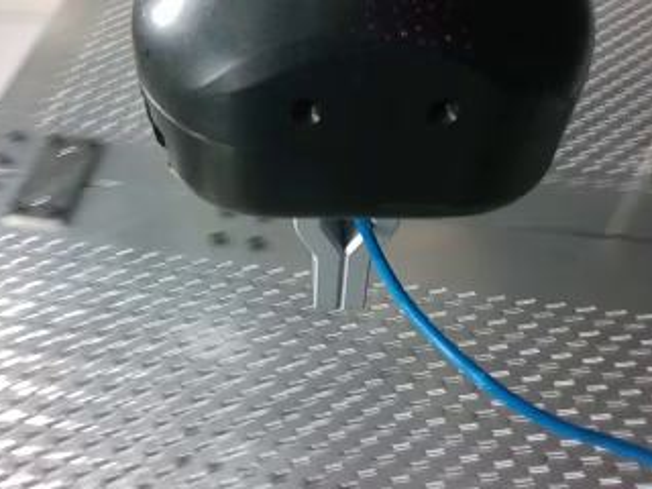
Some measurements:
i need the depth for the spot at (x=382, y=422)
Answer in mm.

391

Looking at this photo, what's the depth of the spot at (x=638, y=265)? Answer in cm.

46.3

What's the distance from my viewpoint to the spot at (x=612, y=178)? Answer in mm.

516

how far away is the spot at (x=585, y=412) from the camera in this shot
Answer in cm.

39.5

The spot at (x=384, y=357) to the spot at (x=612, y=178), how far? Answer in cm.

25.1

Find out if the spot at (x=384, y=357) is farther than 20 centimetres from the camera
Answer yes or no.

yes

